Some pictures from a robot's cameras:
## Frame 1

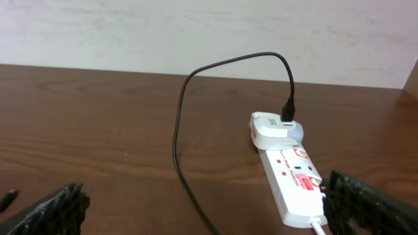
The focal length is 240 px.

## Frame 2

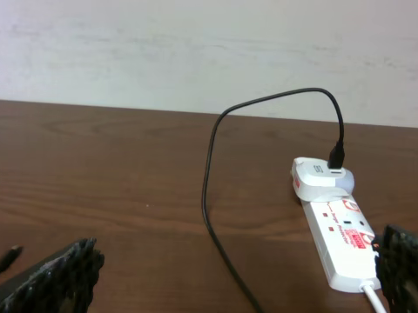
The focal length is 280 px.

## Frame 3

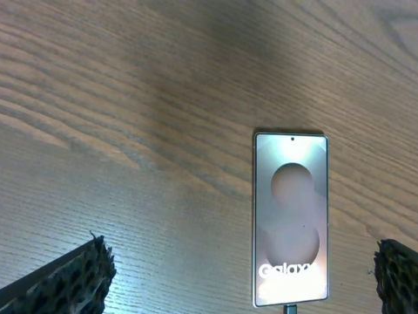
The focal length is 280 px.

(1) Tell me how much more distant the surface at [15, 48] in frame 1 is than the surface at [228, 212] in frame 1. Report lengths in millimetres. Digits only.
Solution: 265
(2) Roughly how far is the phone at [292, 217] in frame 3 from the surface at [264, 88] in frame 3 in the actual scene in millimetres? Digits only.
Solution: 130
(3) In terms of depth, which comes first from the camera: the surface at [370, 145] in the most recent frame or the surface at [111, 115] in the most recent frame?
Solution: surface at [111, 115] in the most recent frame
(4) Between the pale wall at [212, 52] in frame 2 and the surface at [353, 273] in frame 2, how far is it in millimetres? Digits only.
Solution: 448
